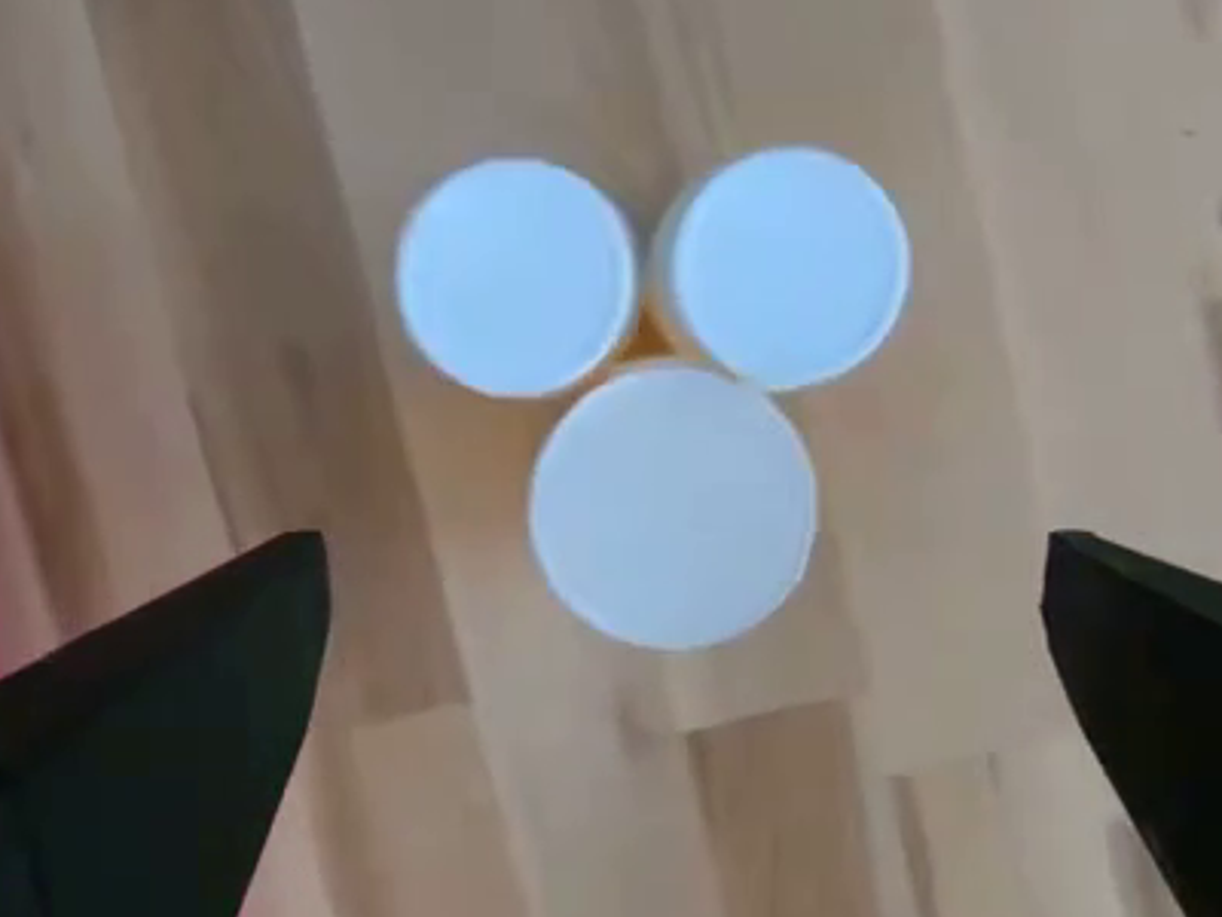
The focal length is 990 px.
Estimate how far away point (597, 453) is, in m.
0.15
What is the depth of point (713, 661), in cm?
22.3
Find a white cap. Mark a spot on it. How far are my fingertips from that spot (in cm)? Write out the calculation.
Where the fingertips would meet: pixel (701, 566), depth ≈ 10.9 cm
White cap: pixel (673, 472), depth ≈ 15.3 cm
Ahead = object depth − fingertip depth = 15.3 − 10.9 = 4.4 cm
Right of the fingertips ≈ 0.0 cm
Down from the fingertips ≈ -0.7 cm
Total distance = √(ahead² + right² + down²) = √(4.4² + 0.0² + (-0.7)²) = 4.5 cm
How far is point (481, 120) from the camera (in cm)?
21.5
